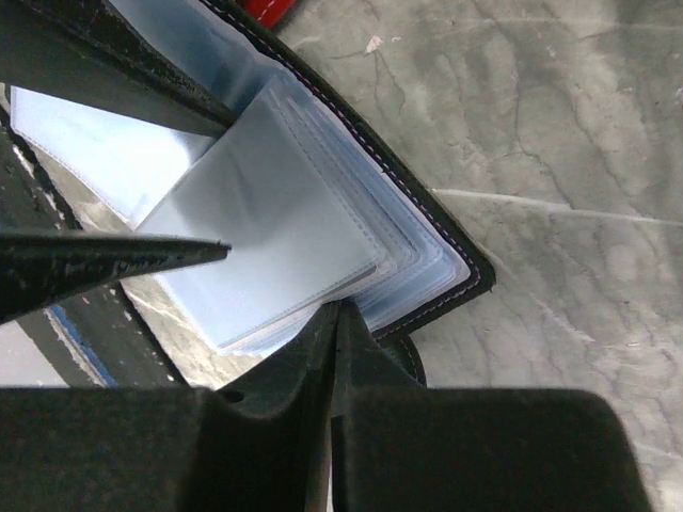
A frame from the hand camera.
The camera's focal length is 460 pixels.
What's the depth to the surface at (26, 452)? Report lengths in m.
Roughly 0.031 metres

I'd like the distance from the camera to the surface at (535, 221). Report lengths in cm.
Roughly 11.5 centimetres

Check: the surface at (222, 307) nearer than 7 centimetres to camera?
No

